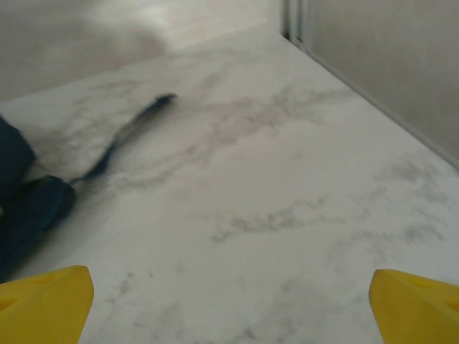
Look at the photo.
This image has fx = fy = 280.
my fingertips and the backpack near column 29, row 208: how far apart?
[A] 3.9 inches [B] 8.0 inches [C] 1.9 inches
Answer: B
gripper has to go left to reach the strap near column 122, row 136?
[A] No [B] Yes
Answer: B
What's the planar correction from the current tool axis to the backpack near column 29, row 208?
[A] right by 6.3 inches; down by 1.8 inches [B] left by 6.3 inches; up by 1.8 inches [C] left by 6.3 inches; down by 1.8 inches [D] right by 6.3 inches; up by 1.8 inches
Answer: C
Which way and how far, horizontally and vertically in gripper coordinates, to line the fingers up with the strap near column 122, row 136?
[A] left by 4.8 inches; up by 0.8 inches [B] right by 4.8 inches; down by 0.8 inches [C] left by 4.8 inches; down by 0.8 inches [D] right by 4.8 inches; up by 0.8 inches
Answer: C
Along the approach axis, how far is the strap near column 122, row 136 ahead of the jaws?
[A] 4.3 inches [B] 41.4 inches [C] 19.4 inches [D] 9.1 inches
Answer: D
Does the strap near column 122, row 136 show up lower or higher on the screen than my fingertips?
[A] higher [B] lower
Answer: A
